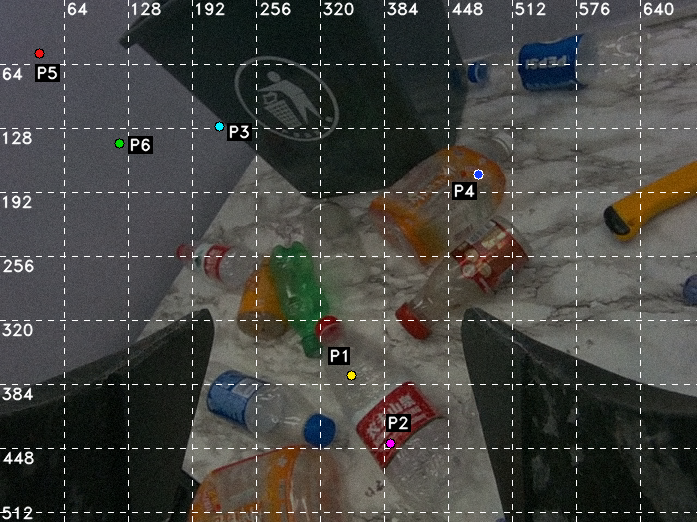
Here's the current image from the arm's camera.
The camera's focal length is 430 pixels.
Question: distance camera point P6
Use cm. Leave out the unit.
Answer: 78.1

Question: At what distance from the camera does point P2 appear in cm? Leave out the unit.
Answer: 35.8

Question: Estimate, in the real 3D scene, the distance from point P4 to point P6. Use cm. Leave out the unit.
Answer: 65.7

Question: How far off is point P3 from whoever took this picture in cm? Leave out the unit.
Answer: 92.8

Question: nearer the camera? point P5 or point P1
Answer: point P1

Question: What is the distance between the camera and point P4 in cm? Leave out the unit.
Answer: 48.5

